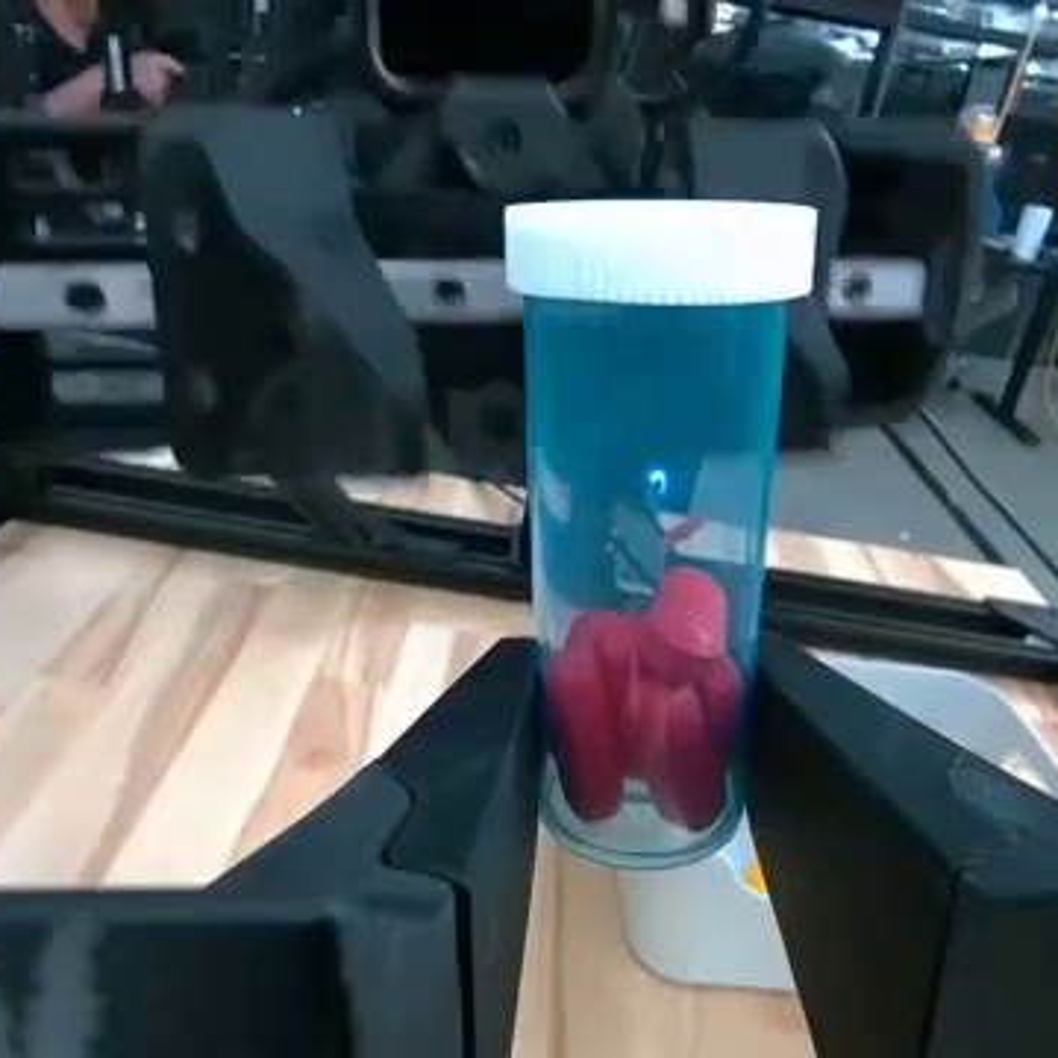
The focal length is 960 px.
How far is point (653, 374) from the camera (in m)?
0.080
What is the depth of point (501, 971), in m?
0.075
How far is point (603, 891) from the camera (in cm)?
42.1
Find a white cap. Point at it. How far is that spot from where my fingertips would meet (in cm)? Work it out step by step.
Where the fingertips would meet: pixel (655, 687), depth: about 10.9 cm
White cap: pixel (618, 251), depth: about 7.7 cm
Forward = object depth - fingertip depth = 7.7 - 10.9 = -3.2 cm
Right of the fingertips: about -0.6 cm
Down from the fingertips: about -4.0 cm
Distance = sqrt(forward^2 + right^2 + down^2) = sqrt((-3.2)^2 + (-0.6)^2 + (-4.0)^2) = 5.2 cm
